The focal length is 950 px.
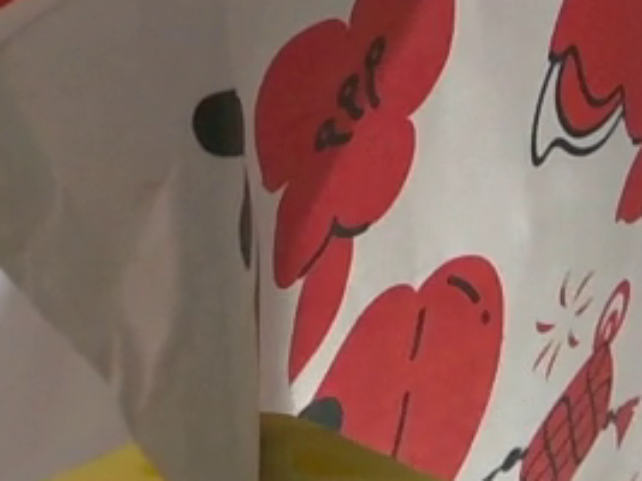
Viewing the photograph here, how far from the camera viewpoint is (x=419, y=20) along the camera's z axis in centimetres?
12.1

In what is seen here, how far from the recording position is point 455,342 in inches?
6.14

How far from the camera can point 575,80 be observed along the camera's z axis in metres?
0.166

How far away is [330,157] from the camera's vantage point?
11.3 centimetres

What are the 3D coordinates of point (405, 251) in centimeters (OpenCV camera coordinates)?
(1.2, 0.1, 13.6)

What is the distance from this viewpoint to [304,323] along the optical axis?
11.8 cm

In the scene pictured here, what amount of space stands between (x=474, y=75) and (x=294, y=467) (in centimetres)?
7.4

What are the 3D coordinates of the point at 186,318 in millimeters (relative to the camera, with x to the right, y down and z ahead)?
(-11, 6, 75)

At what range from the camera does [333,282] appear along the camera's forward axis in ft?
0.400

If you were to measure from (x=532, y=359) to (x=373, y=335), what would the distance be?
2.36 inches

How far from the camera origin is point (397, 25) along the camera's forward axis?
117 mm

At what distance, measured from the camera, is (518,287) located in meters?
0.171

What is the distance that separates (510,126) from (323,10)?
0.188 feet

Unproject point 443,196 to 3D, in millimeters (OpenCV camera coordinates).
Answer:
(18, -7, 141)

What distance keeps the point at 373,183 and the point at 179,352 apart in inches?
2.17

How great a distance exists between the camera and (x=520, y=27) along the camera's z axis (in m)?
0.144

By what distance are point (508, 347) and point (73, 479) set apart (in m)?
0.110
